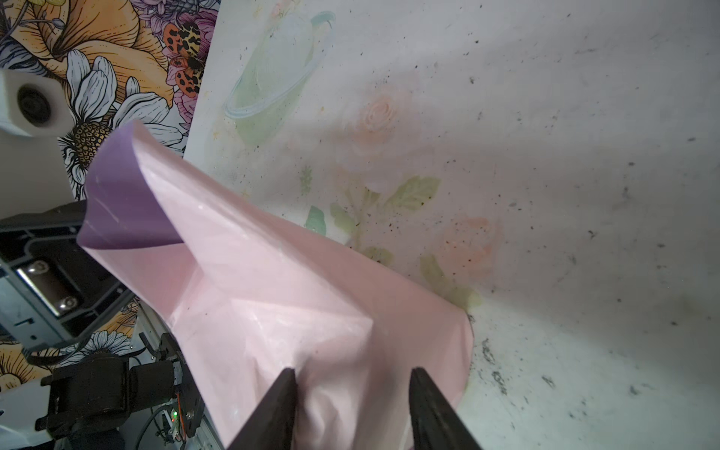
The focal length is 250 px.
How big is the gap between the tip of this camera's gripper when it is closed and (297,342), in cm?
2.4

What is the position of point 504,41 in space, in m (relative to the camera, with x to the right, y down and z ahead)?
(0.115, -0.140, 0.191)

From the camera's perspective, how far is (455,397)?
0.170 meters

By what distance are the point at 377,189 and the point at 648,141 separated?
0.571ft

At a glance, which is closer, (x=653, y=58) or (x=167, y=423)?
(x=653, y=58)

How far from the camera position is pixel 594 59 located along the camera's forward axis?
158mm

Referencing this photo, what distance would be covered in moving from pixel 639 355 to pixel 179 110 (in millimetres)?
826

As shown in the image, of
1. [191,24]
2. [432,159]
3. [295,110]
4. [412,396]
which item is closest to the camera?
[412,396]

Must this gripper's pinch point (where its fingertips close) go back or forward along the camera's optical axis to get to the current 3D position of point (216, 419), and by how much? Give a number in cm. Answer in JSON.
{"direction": "forward", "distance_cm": 3.0}

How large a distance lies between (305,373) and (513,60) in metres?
0.236

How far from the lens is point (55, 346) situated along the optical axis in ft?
0.444

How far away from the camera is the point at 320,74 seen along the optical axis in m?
0.320

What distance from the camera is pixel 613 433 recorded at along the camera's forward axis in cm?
13.2

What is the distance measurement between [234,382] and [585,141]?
23.5 centimetres

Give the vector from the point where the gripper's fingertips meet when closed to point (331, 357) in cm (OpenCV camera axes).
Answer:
(-0.7, -1.1, -0.5)

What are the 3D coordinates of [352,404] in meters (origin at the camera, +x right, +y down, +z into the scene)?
(0.000, 0.052, 0.084)

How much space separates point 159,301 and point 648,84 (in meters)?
0.299

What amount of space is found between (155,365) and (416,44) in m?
0.544

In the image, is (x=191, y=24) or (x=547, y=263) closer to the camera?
(x=547, y=263)

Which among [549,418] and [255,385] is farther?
[549,418]

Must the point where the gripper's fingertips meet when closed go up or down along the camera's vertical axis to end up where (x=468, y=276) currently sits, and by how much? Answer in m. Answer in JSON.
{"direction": "up", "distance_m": 0.025}

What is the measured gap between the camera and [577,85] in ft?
0.528

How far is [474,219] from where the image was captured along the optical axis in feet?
0.613

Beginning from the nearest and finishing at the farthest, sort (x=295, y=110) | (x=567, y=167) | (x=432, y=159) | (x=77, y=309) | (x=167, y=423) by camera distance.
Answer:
1. (x=77, y=309)
2. (x=567, y=167)
3. (x=432, y=159)
4. (x=295, y=110)
5. (x=167, y=423)

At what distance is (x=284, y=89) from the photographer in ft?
1.203

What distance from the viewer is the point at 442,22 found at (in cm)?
22.5

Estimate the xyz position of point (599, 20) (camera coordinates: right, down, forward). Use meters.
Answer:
(0.155, -0.129, 0.159)
